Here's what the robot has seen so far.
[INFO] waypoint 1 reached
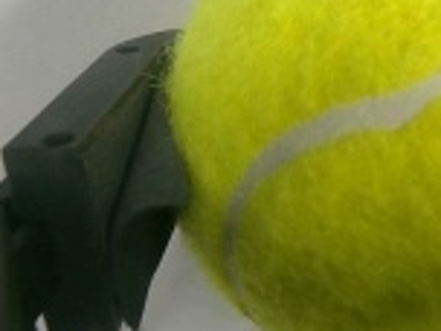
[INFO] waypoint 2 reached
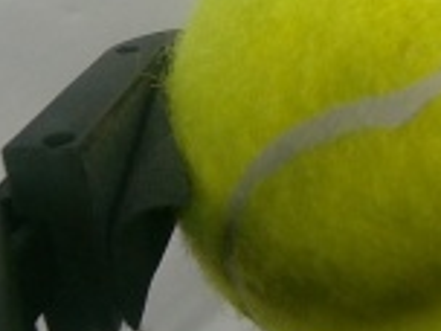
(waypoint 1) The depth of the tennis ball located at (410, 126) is seven centimetres.
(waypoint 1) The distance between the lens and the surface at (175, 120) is nine centimetres.
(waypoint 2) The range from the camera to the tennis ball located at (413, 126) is seven centimetres.
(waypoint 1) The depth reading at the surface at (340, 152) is seven centimetres.
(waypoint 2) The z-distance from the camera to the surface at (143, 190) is nine centimetres.
